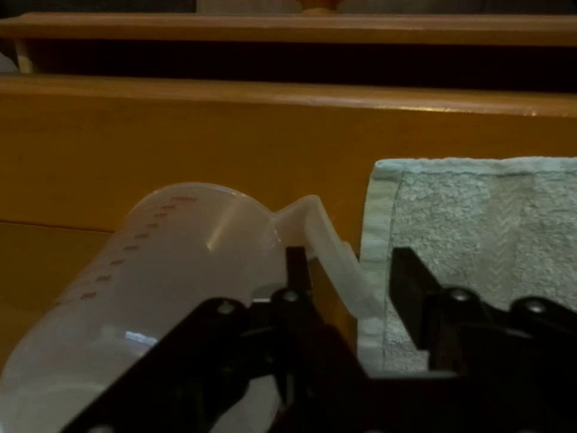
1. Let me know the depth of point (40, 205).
Approximately 26.1 centimetres
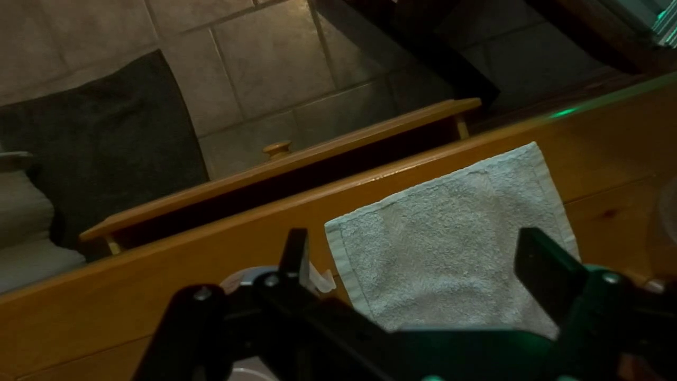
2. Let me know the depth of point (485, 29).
Approximately 119.5 centimetres
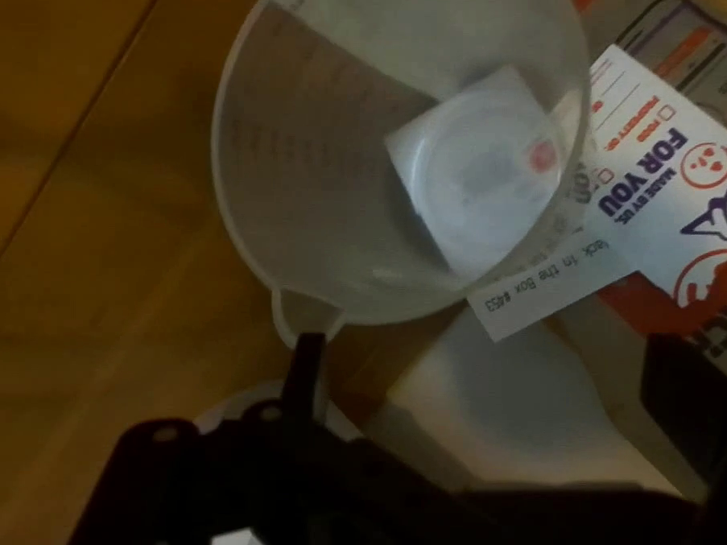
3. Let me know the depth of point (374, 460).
Approximately 9.3 centimetres
